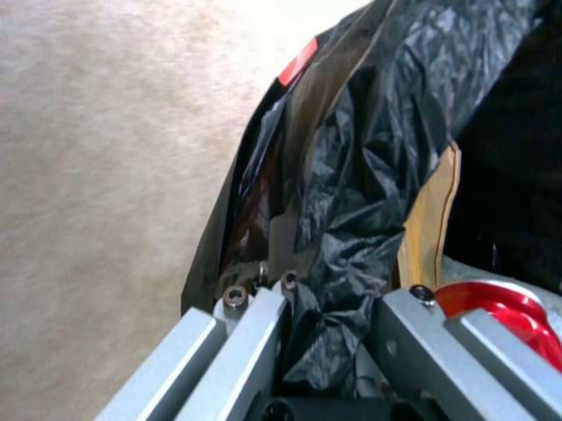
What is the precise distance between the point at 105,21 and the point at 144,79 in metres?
0.09

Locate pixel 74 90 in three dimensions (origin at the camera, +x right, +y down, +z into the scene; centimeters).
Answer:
(-27.2, -11.8, 37.5)

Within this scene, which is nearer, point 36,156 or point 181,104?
point 36,156

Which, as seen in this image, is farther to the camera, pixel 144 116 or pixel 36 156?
pixel 144 116

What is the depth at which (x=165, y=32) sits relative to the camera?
0.48 m

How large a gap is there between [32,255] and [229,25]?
0.44 m

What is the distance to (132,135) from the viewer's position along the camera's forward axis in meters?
0.39

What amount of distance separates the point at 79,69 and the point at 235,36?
0.916 feet

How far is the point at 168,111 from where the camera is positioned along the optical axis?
43.3 centimetres

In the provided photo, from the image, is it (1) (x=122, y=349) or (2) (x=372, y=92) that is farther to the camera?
(1) (x=122, y=349)

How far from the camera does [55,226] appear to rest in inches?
12.54

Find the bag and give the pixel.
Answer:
[350, 175]

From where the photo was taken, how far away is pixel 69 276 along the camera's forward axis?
31.1 centimetres

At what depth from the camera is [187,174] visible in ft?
1.37

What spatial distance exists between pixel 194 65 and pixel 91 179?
0.735ft

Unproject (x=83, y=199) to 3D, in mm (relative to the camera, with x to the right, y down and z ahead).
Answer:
(-236, -9, 340)

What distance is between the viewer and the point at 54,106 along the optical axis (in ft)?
1.17

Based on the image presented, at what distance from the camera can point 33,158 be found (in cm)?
32.8
